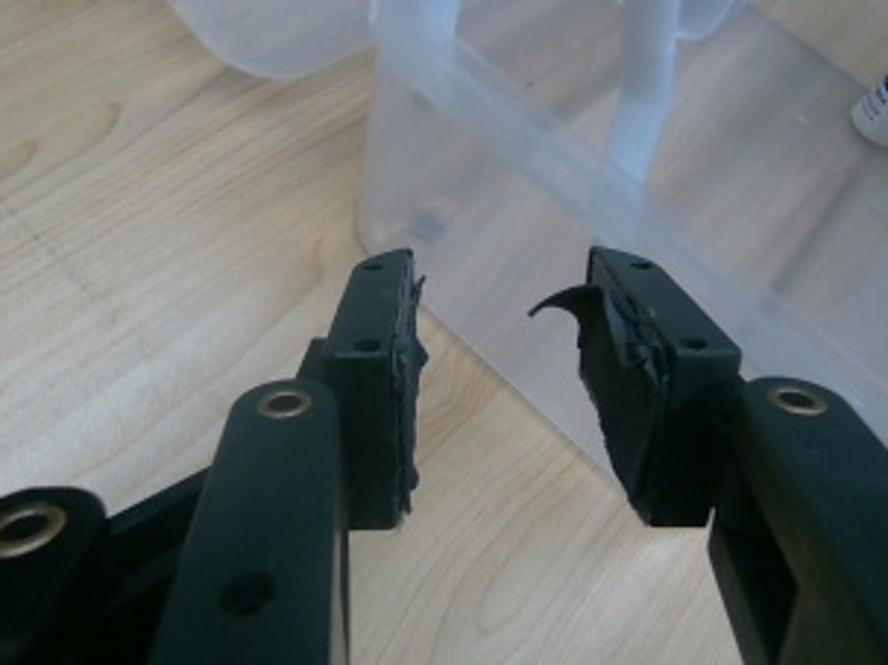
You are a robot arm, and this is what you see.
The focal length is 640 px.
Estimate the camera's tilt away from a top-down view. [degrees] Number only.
30
